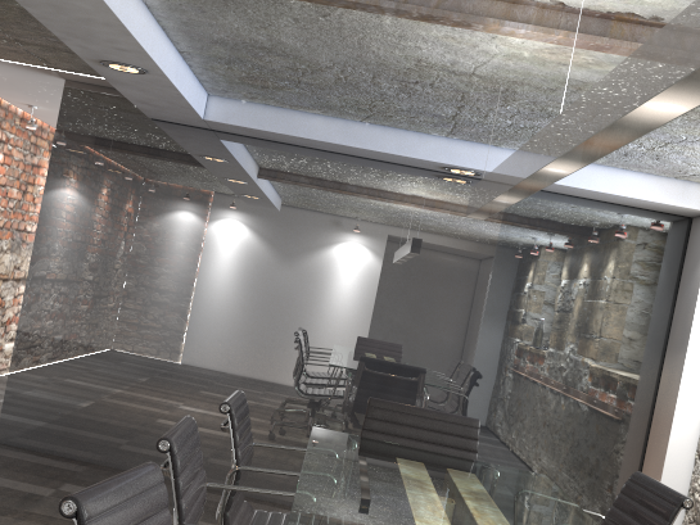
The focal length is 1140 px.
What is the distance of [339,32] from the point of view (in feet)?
13.4

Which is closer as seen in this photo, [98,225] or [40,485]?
[40,485]

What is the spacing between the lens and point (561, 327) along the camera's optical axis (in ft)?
21.1

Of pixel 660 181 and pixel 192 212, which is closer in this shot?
pixel 660 181

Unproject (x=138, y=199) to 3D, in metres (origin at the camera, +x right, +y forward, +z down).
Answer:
(-1.22, 6.47, -0.36)

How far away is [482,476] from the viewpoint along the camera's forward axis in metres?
4.03

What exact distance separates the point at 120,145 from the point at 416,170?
1.70m

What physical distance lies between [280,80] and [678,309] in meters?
2.59

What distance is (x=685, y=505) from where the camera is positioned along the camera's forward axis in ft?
11.8

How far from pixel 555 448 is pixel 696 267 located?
1.23m

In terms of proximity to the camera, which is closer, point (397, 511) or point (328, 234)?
point (397, 511)

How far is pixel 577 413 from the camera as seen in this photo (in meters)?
6.41

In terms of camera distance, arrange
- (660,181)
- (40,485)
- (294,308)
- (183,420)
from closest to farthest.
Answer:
1. (183,420)
2. (40,485)
3. (660,181)
4. (294,308)

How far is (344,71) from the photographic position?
4.76 meters

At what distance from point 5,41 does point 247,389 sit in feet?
7.70

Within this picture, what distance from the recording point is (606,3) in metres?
3.17

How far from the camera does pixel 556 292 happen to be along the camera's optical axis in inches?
253

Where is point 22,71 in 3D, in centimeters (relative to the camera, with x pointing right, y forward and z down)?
(-166, 567, -97)

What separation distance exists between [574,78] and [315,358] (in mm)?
2764

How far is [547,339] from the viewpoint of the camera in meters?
6.42

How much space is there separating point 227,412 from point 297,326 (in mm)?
2880

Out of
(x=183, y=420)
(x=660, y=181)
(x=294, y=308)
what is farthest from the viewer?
(x=294, y=308)

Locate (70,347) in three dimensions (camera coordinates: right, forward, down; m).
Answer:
(-1.61, 6.44, 0.49)
